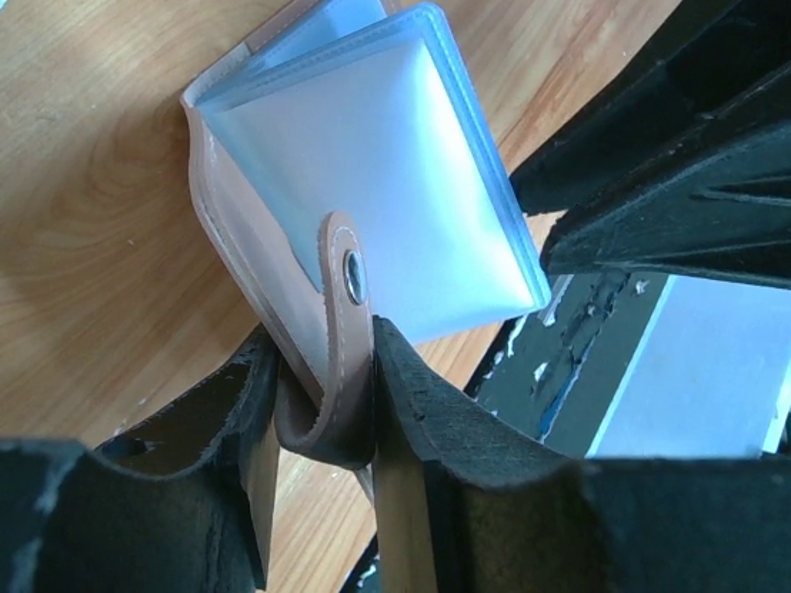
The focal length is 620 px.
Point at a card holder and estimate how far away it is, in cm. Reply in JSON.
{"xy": [337, 125], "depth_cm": 14.4}
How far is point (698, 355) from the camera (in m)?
0.479
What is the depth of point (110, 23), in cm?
14.8
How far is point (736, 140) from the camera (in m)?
0.126
